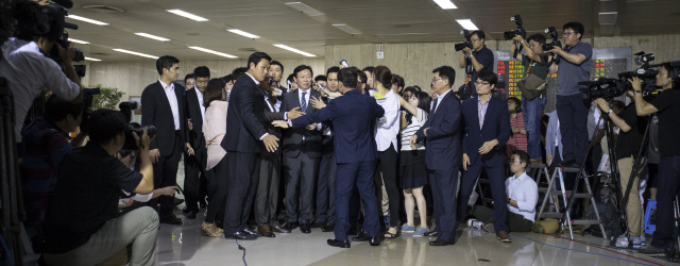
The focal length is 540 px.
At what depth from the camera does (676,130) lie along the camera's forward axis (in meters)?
4.41

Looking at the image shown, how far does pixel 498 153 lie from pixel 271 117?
2135 mm

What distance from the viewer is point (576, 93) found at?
5.41m

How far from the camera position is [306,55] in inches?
620

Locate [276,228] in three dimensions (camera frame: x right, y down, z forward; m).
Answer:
(-0.60, 0.90, 5.15)

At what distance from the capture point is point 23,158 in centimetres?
282

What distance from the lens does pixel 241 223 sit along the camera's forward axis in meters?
4.88

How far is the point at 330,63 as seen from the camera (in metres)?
13.1

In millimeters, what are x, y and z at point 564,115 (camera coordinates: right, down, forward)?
(2270, -177, 5504)

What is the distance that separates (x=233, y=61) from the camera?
1689cm

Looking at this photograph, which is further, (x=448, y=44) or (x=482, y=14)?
(x=448, y=44)

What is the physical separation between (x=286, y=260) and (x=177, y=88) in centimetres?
243

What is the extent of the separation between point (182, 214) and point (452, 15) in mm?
5649

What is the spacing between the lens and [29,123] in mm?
2984

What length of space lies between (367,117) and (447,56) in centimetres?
809

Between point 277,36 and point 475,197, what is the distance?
7.09 m

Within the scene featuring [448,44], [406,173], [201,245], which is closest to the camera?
[201,245]

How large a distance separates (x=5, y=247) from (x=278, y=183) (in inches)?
127

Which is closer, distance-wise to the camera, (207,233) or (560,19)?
(207,233)

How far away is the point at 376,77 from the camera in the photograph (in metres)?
5.05

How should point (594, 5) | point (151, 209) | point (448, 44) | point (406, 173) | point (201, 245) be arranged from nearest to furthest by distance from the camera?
point (151, 209)
point (201, 245)
point (406, 173)
point (594, 5)
point (448, 44)

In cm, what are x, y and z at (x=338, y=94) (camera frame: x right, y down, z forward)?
(-1, -36, 511)

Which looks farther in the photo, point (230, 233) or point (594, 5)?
point (594, 5)
